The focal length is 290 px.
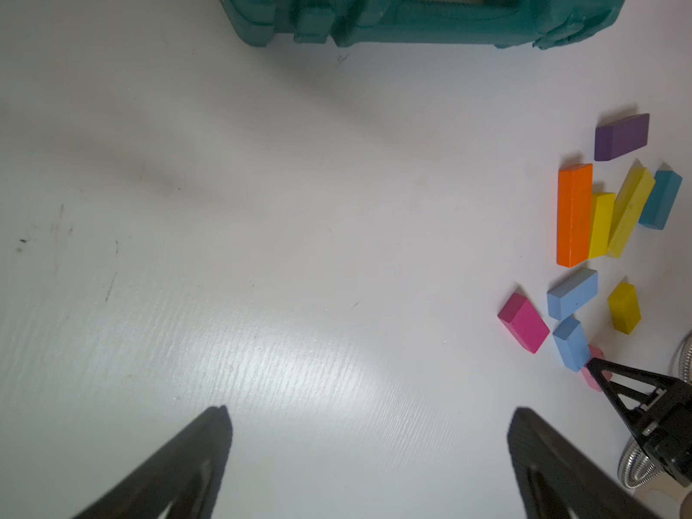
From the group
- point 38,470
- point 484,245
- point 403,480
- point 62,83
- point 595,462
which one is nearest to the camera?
point 62,83

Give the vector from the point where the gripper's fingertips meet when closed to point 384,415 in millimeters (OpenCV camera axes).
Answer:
(25, 75, 150)

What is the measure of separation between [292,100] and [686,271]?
0.592m

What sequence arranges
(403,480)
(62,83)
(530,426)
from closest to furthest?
(530,426) → (62,83) → (403,480)

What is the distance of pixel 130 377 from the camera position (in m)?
0.173

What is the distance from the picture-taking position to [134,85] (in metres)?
0.144

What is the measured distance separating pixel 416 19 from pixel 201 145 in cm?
12.5

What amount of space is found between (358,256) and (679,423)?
0.362m

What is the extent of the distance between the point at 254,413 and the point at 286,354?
4.3cm

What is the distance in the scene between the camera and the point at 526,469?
8.1cm

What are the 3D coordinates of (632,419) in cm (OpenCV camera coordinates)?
(31.7, 16.6, 29.2)

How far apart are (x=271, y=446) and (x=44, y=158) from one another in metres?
0.200

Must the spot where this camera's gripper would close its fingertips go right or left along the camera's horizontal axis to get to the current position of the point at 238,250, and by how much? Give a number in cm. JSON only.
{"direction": "left", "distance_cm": 7.1}

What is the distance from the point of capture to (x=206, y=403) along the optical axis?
0.627ft

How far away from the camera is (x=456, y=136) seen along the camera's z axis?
0.207m

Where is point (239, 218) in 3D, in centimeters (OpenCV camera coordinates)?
(-6.0, -2.2, 17.2)

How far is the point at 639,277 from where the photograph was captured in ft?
1.129

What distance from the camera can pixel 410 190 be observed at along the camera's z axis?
0.204 meters

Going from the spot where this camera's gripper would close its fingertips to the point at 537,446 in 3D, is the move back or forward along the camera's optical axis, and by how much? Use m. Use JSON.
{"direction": "back", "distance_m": 0.020}

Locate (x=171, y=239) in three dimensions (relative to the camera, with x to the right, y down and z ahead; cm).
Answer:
(-9.3, -1.0, 16.4)

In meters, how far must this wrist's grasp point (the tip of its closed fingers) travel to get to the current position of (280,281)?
0.112

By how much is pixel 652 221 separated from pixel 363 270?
361 mm

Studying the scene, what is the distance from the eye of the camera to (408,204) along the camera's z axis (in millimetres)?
206

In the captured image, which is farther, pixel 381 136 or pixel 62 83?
pixel 381 136

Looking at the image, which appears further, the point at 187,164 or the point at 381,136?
the point at 381,136

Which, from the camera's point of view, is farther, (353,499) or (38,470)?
(353,499)

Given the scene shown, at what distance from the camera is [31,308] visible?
0.152 meters
